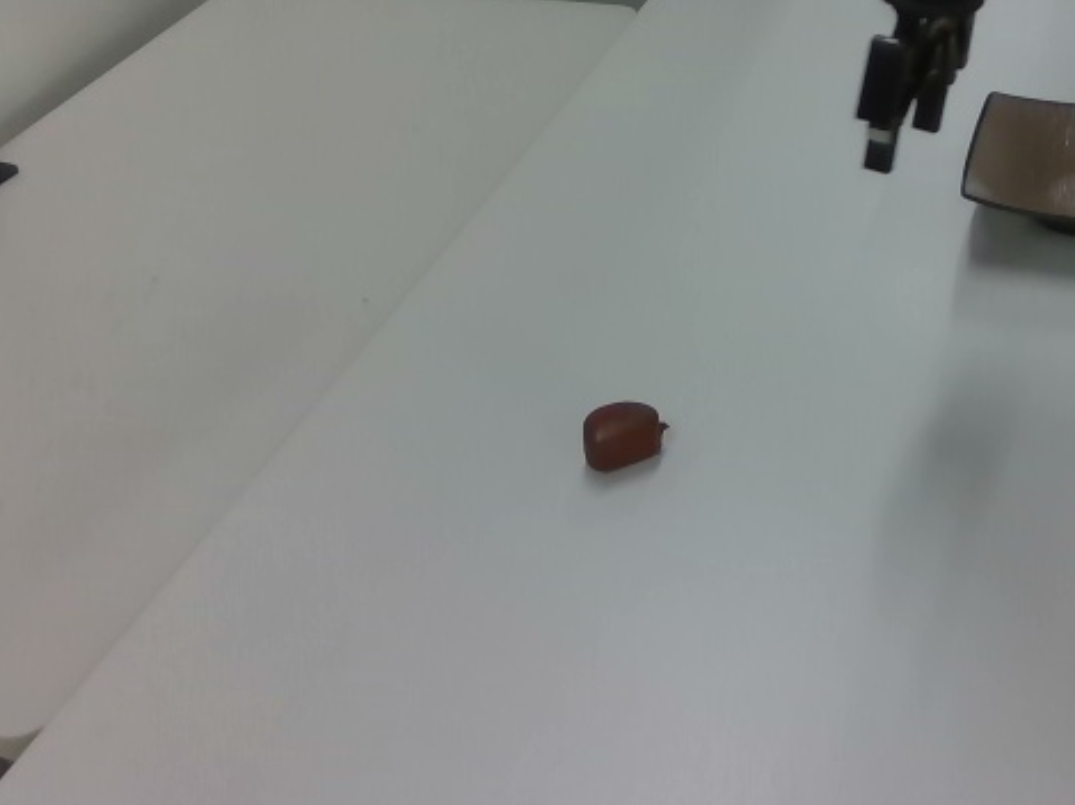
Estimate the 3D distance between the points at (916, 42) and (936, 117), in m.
0.118
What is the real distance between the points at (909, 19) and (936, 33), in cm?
4.0
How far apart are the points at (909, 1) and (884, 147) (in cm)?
10.4
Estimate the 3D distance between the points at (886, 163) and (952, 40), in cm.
10.0
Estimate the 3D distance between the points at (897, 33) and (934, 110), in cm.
11.6
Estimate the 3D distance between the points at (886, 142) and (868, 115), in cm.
3.1
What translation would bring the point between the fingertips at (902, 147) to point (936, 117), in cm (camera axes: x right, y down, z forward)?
3.1, -2.6, 2.1
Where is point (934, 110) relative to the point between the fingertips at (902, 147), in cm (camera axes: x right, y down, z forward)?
2.9, -3.1, 2.0
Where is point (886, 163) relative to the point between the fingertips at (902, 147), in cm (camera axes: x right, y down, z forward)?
-2.1, 1.7, -4.3
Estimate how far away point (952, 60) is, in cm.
103.0
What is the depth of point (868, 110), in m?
0.976
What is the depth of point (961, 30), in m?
1.050
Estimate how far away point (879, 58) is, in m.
0.957
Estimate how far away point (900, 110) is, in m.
0.984
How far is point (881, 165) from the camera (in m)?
1.006
